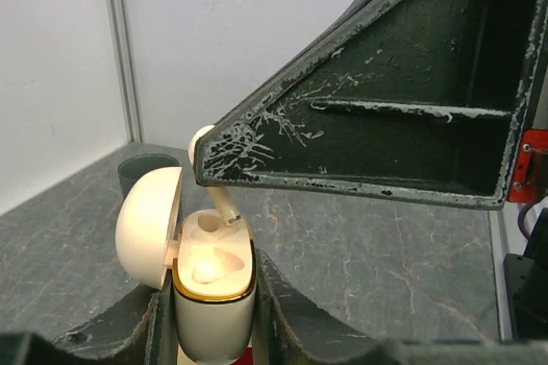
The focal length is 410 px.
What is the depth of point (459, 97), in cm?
10.9
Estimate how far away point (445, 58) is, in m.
0.11
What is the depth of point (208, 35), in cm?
78.0
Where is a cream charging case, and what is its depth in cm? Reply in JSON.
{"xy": [210, 260], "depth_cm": 11.1}
